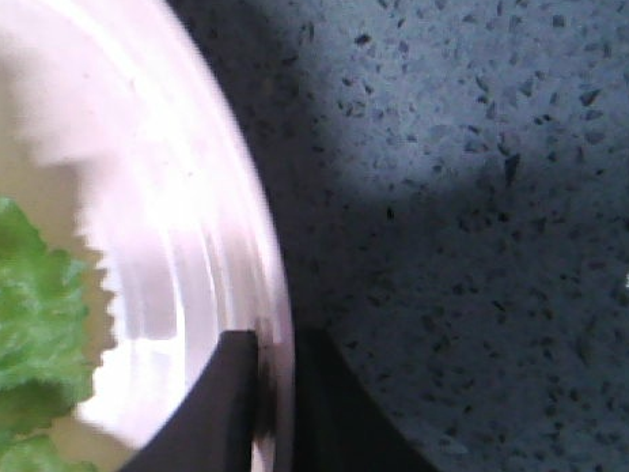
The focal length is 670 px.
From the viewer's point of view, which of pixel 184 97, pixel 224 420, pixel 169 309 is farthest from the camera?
pixel 169 309

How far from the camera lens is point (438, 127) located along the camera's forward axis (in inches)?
4.82

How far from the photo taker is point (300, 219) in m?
0.129

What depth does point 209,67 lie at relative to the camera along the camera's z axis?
0.423 ft

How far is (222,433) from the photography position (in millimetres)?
83

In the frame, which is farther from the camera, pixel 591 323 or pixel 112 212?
pixel 112 212

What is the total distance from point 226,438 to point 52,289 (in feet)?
0.247

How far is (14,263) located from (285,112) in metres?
0.066

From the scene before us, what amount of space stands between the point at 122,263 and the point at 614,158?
0.320 ft

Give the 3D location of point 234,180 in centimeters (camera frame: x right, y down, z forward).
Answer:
(-1.4, -0.9, 11.3)

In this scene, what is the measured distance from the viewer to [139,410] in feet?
0.475

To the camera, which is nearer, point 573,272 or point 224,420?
point 224,420

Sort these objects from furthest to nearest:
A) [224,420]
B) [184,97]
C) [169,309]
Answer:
[169,309]
[184,97]
[224,420]

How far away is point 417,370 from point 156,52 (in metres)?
0.075

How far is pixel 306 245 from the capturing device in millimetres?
130

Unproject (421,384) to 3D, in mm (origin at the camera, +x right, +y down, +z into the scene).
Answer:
(20, 28, 130)

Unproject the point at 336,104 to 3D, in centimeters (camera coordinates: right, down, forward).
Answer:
(0.4, -2.5, 12.5)

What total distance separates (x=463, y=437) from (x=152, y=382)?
6.5 centimetres

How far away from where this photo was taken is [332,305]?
131 mm

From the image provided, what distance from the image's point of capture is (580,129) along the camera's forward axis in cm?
11.9

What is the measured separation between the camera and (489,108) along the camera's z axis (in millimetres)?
121

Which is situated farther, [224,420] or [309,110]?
[309,110]
